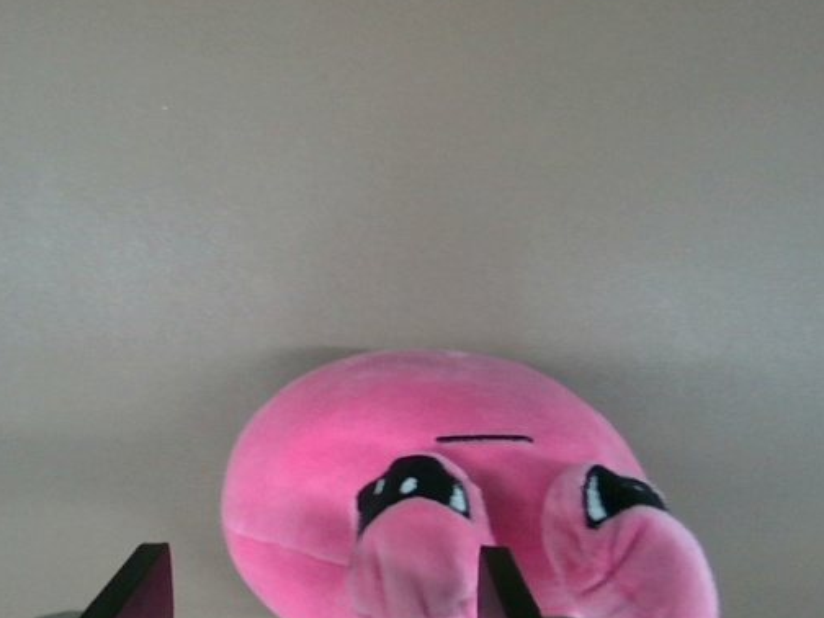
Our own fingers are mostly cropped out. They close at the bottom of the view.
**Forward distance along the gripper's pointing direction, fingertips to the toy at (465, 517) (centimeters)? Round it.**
3 cm ahead.

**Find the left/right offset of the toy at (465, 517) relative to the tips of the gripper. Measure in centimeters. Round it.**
4 cm to the right, roughly.

